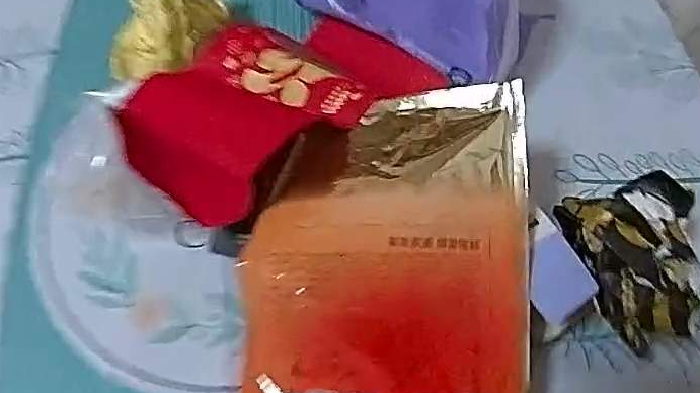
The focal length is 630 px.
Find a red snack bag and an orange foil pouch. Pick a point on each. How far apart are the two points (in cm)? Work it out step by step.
Red snack bag: pixel (243, 121), depth ≈ 24.3 cm
Orange foil pouch: pixel (395, 303), depth ≈ 23.4 cm
Gap in the image plane ≈ 9.6 cm
Depth gap = 24.3 - 23.4 = 0.9 cm
Total distance = sqrt(gap in the image plane^2 + depth gap^2) = sqrt(9.6^2 + 0.9^2) = 9.6 cm
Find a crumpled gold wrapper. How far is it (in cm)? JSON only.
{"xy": [167, 29], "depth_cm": 27.3}
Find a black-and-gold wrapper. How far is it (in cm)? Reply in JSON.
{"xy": [638, 252], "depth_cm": 24.4}
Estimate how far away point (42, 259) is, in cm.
26.1
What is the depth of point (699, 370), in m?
0.280
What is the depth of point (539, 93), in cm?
33.9
